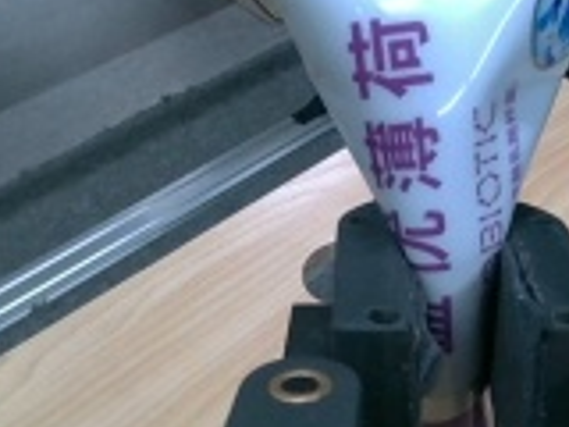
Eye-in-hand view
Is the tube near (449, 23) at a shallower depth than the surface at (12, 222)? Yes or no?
yes
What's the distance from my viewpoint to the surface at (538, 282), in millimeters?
82 millimeters
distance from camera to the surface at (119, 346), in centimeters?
44 centimeters
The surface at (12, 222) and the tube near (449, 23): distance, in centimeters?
138 centimeters
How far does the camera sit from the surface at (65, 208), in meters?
1.39 meters
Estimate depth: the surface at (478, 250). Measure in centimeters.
9 centimeters
